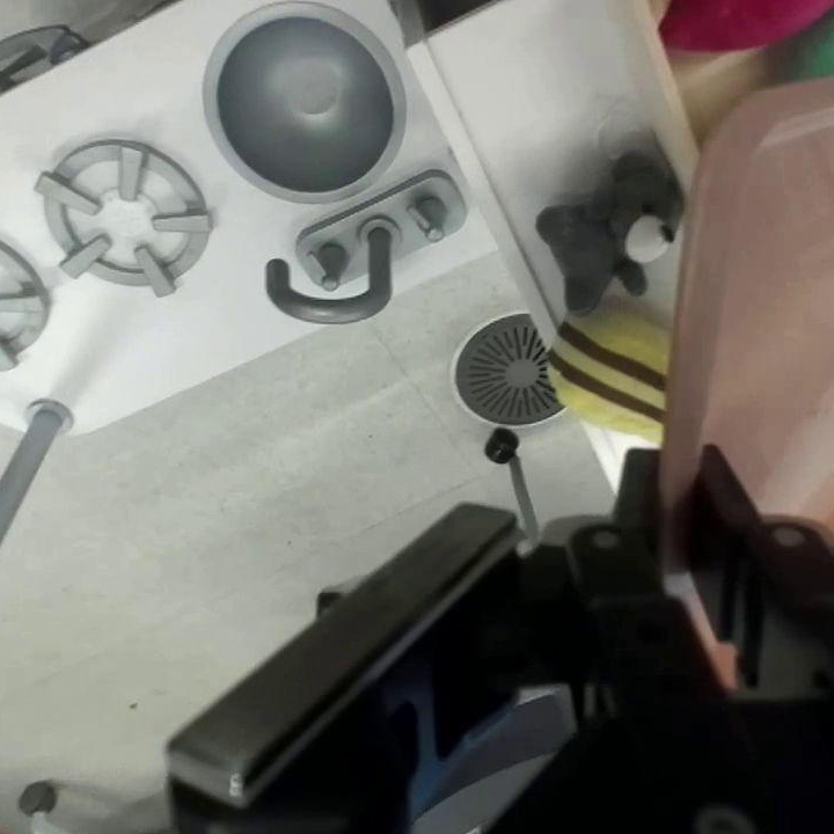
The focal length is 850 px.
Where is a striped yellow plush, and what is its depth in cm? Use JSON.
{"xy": [609, 351], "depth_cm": 36.9}
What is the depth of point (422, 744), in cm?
9.6
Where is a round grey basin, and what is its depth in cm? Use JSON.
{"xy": [306, 100], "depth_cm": 71.8}
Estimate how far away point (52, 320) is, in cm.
77.9
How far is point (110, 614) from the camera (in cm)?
165.5
